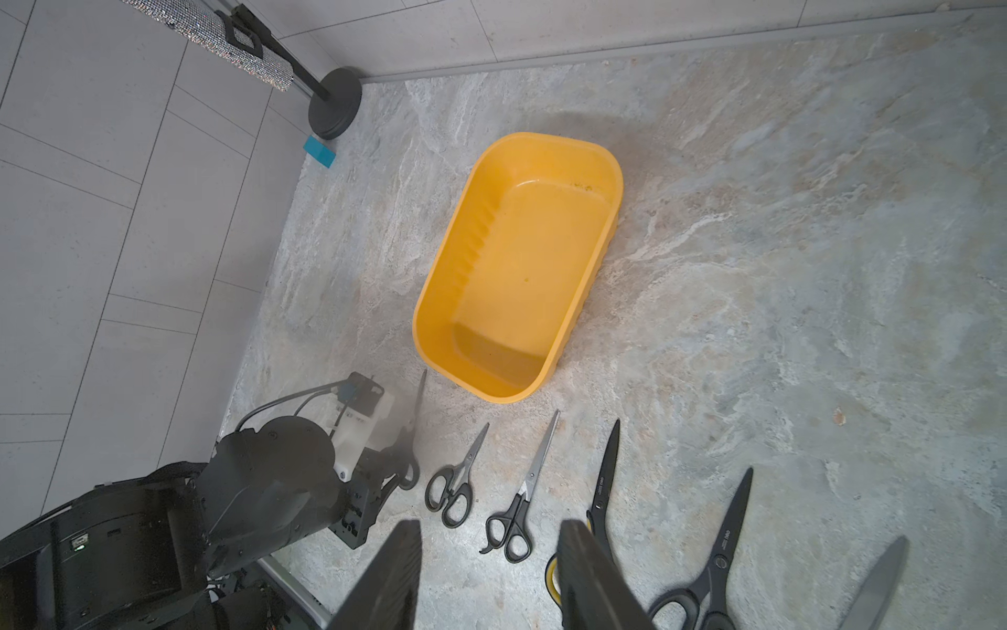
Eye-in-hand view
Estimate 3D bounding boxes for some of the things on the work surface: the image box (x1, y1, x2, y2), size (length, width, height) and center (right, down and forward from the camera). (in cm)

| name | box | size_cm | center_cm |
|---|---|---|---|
| yellow plastic bin | [413, 133, 623, 403] | [25.8, 17.6, 6.0] | [1.5, -4.3, 39.8] |

